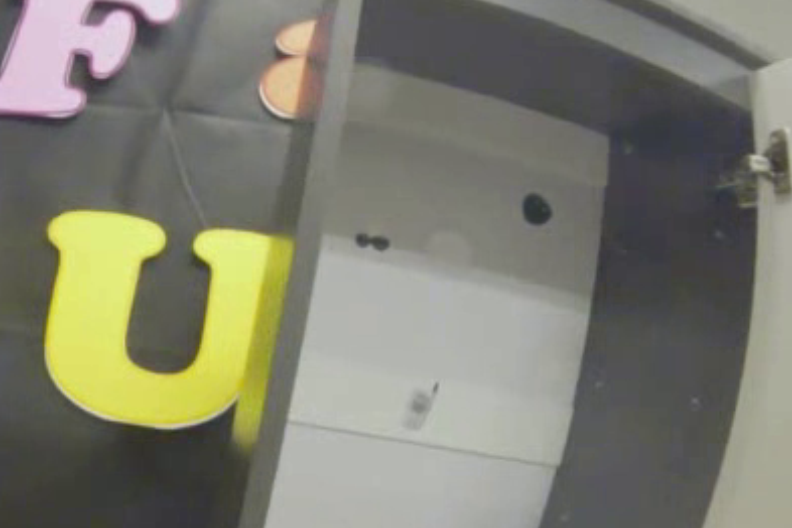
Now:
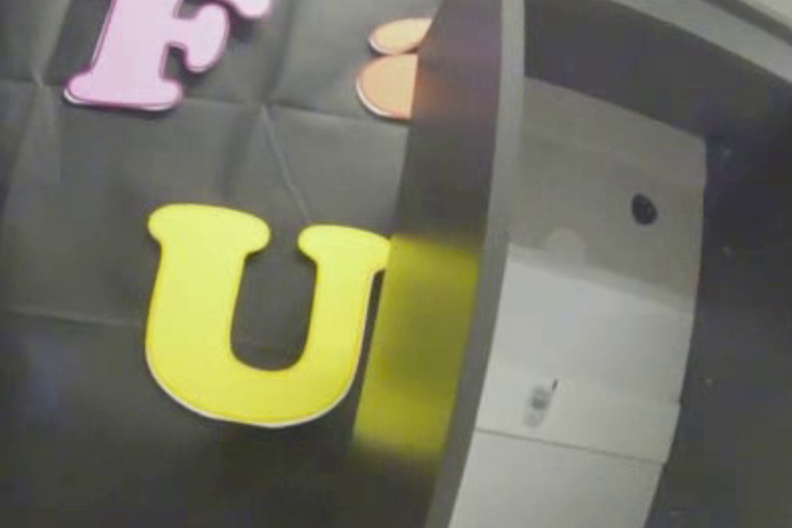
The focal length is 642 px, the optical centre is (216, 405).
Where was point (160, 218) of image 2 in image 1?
[59, 225]
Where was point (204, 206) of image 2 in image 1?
[103, 212]
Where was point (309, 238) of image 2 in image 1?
[204, 242]
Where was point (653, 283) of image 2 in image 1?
[546, 284]
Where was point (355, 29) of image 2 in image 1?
[262, 31]
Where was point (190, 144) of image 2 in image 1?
[93, 150]
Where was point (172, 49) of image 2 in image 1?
[77, 56]
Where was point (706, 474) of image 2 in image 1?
[595, 478]
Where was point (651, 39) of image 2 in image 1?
[531, 36]
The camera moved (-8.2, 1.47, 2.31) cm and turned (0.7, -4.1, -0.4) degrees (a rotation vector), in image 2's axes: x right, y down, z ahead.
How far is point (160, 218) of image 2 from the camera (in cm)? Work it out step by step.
In image 1: (59, 225)
Lens distortion: too large to triangulate
Depth: about 86.5 cm
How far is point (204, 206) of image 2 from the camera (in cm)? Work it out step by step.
In image 1: (103, 212)
Lens distortion: too large to triangulate
Depth: about 86.9 cm
